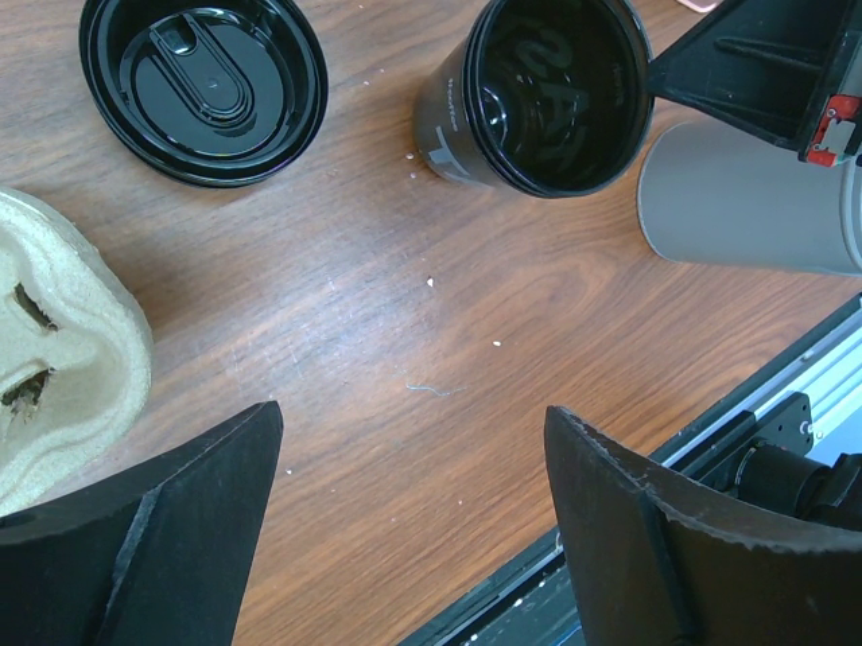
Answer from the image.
If a spotlight crossed the photo starting at the right edge, would it light the lid at (213, 93) after or before lighting the centre?
Answer:
after
Seen from the camera, which direction should I sweep my arm to get from the lid at (213, 93) over to the cup at (536, 108): right or left?
Answer:
right
Would a sideways shift to the camera's left take the gripper away from or toward the cup at (536, 108)?
Answer:
away from
